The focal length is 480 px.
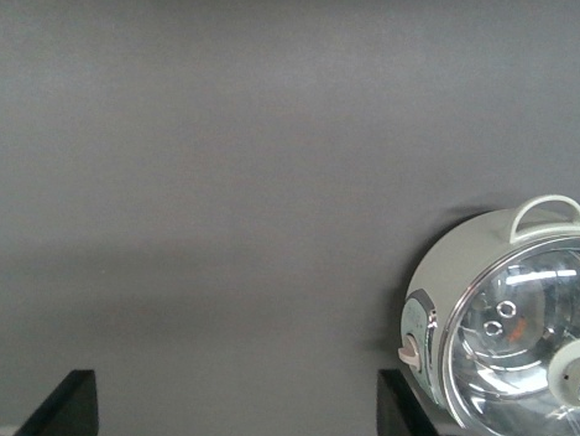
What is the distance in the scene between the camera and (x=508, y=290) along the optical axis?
0.497 meters

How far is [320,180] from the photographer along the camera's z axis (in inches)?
21.88

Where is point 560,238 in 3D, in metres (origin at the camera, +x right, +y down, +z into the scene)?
(0.256, 0.019, 0.467)

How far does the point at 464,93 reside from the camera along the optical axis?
54.4 centimetres

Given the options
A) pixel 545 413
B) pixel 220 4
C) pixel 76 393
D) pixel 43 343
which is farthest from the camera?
pixel 43 343

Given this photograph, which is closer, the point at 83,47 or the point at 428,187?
the point at 83,47

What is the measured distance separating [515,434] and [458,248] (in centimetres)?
20.8

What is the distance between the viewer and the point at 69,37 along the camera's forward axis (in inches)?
19.93

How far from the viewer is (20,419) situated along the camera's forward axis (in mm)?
599

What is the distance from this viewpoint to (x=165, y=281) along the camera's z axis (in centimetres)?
57.1

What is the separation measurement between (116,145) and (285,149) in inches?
7.54

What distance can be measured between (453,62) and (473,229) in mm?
185

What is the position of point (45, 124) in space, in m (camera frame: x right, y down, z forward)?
(-0.278, -0.106, 0.524)

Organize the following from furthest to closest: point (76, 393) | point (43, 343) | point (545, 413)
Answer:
point (43, 343) → point (545, 413) → point (76, 393)

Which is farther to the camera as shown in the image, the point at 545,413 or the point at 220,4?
the point at 545,413

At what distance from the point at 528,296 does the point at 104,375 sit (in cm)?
50.5

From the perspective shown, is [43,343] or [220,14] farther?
[43,343]

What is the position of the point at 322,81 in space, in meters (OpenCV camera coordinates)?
(0.035, -0.151, 0.532)

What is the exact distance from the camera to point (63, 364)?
1.925 ft

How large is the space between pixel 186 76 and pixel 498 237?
373 millimetres

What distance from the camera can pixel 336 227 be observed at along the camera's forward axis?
568 millimetres

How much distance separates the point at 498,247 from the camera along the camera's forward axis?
0.486 metres

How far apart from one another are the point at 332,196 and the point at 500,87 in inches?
8.71
